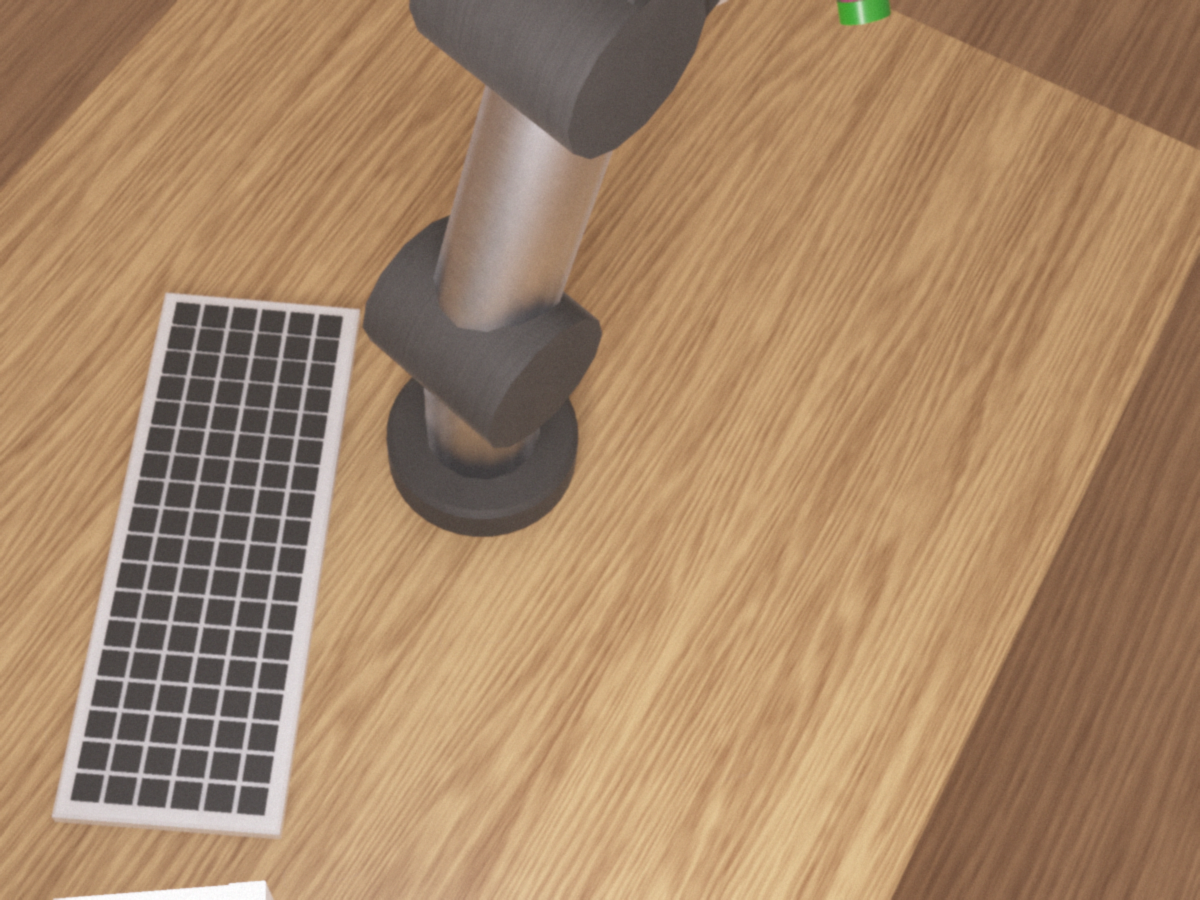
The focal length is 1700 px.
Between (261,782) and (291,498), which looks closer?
(261,782)

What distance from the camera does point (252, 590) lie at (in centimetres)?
103.7

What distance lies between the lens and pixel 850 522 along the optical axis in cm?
110.3

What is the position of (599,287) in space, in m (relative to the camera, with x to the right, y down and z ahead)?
(0.000, -0.113, 1.176)

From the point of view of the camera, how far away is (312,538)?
3.473 ft

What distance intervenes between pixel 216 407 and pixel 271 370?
4.4 centimetres

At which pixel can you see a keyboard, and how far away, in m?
(213, 572), 1.041 m

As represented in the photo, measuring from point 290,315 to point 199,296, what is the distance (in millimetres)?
64

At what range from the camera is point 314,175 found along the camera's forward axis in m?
1.21

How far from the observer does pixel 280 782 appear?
38.80 inches

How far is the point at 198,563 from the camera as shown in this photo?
1.04 meters

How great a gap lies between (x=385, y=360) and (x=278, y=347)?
0.234ft

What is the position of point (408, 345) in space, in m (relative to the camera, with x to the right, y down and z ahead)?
(-0.107, -0.058, 0.947)

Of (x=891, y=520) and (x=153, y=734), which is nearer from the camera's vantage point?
(x=153, y=734)

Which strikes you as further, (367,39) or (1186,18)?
(1186,18)

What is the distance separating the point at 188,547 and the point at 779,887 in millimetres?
412

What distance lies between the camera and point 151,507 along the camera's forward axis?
106.2cm

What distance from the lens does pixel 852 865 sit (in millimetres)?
998
